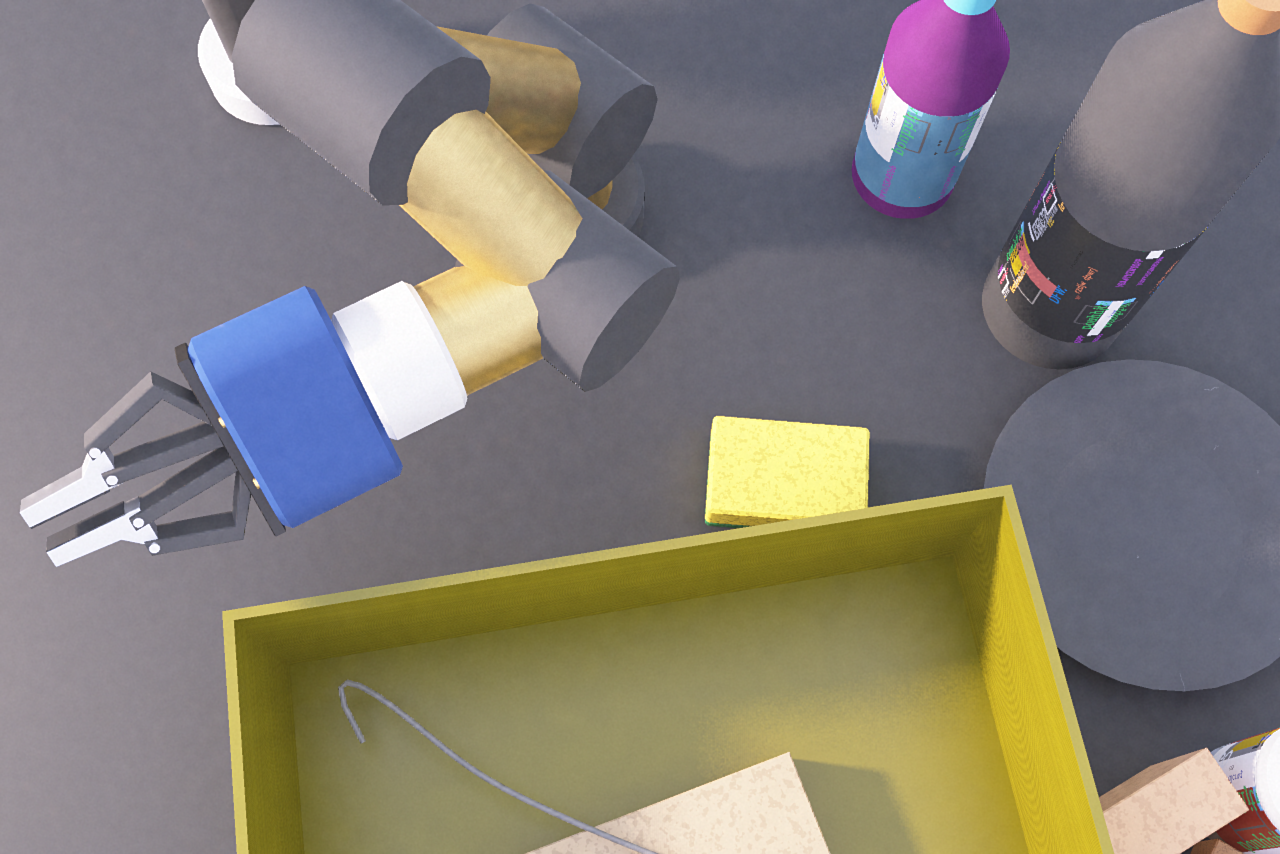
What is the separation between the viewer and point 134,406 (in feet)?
1.961

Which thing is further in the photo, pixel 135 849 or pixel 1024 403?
pixel 1024 403

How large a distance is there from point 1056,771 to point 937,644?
0.121m

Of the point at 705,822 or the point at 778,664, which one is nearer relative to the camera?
the point at 705,822

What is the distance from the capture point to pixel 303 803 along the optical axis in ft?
2.433

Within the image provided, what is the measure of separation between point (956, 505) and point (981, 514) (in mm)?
33

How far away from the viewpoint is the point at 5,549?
31.26 inches

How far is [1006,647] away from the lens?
719mm

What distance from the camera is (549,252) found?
621 millimetres

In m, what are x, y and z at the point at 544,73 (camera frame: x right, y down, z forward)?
(-0.049, -0.180, 0.685)

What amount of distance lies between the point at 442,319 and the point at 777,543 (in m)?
0.210

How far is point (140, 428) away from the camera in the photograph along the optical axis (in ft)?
2.695

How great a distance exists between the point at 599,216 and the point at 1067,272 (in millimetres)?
271

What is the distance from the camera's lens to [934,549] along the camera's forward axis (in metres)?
0.770

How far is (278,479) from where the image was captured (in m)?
0.618

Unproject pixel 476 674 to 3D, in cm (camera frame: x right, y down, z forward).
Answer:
(-9.3, 14.1, 76.7)
